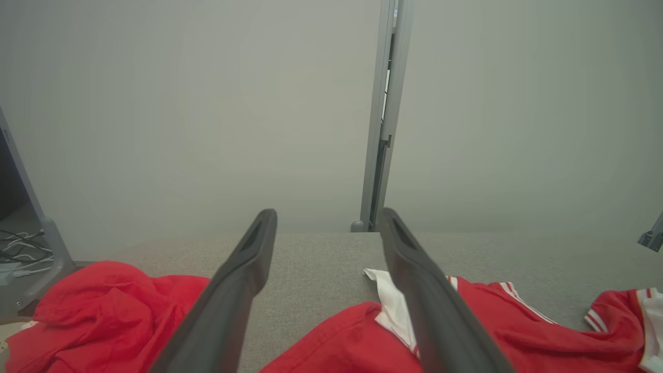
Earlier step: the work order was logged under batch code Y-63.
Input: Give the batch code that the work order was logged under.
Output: Y-63
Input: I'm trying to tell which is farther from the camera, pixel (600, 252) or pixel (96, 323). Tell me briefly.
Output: Pixel (600, 252), I'd say.
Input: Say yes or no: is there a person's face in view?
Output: No, there isn't.
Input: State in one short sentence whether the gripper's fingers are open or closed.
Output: The gripper's fingers are open.
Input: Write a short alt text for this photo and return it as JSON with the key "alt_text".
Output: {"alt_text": "Two dark gripper fingers above a grey surface with red and white fabric, in front of pale panels."}
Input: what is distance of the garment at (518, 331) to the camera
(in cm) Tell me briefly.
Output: Estimated at 25.5cm.
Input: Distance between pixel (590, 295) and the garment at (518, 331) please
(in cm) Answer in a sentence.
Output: I get 18.8cm.
